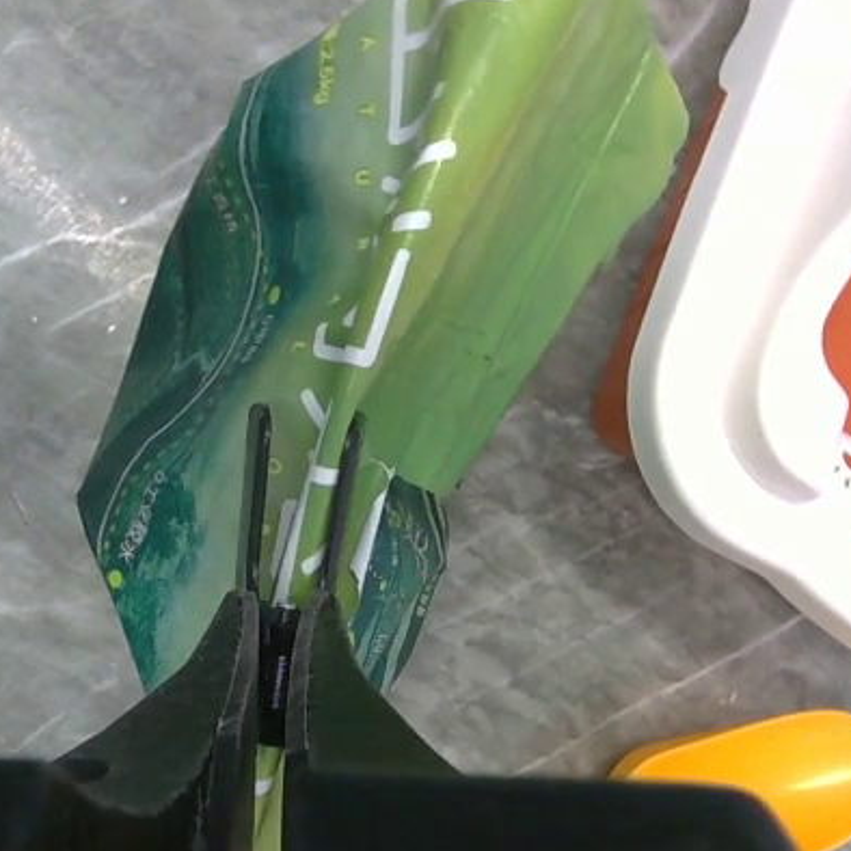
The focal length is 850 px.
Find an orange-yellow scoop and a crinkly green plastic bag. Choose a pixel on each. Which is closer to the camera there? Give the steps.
Orange-yellow scoop: pixel (817, 765), depth ≈ 34.3 cm
Crinkly green plastic bag: pixel (413, 193), depth ≈ 15.1 cm
Comparison: 15.1 < 34.3
Closer: crinkly green plastic bag
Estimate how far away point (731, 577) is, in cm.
38.7
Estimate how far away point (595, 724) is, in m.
0.38
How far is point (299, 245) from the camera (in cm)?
20.9
